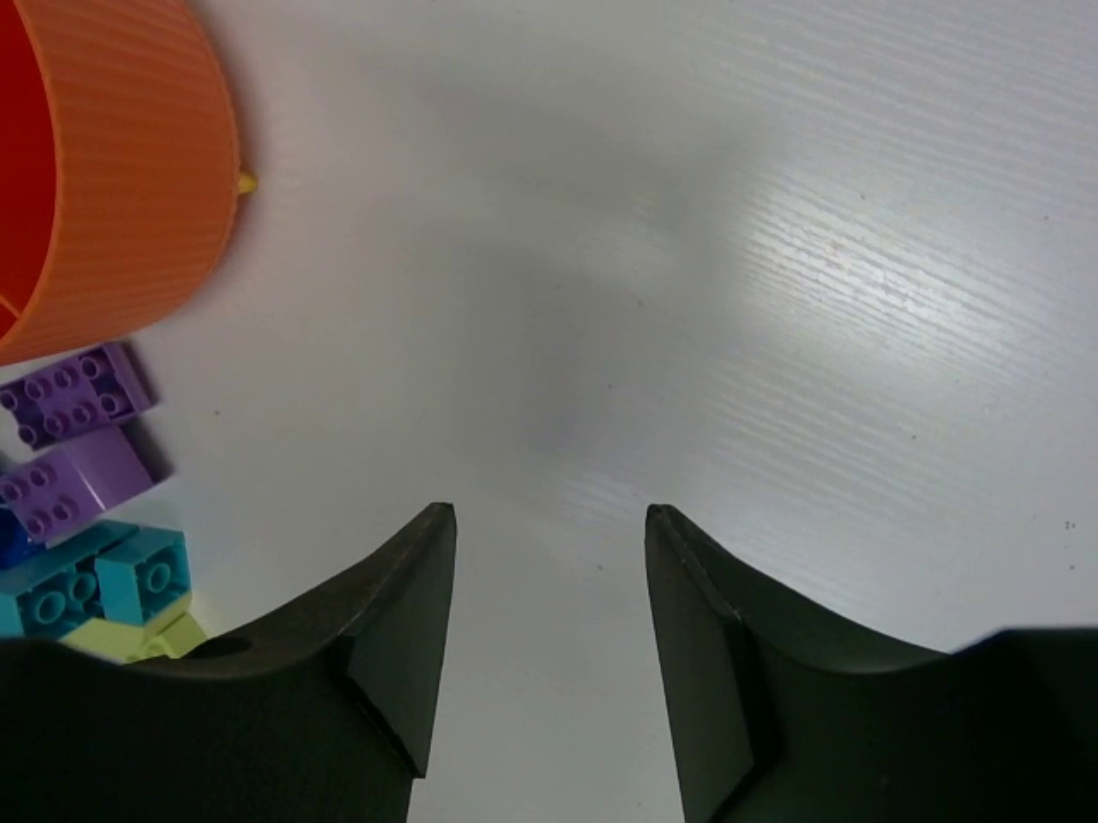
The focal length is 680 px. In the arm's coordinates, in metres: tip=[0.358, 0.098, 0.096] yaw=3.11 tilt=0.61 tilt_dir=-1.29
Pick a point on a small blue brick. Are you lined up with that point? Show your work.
Small blue brick: pixel (143, 573)
Spot straight below the gripper: (614, 397)
Gap right in the image ≈ -0.204 m
Gap up in the image ≈ -0.084 m
Image right, in the arm's axes = (cos(yaw), sin(yaw)) = (cos(3.11), sin(3.11)) = (-1.000, 0.032)
Image up, in the arm's axes = (-sin(yaw), cos(yaw)) = (-0.032, -1.000)
Move = gap right × image right + gap up × image up = -0.204 × (-1.000, 0.032) + (-0.084) × (-0.032, -1.000) = (0.207, 0.077) m
New position = tip + move = (0.358, 0.098) + (0.207, 0.077) = (0.565, 0.175) m
Length of the move = √(0.207² + 0.077²) = 0.221 m
Lined up (within 0.02 m)? 0.221 ≥ 0.02, so no
